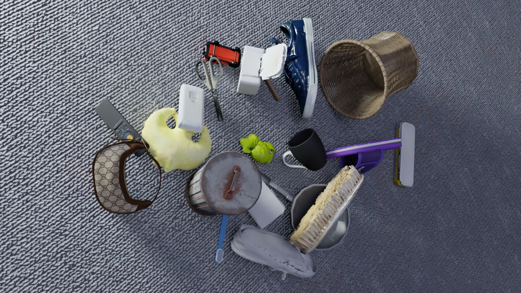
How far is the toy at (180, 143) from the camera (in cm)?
88.5
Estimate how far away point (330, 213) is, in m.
0.935
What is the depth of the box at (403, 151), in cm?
120.1
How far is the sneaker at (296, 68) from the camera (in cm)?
104.4
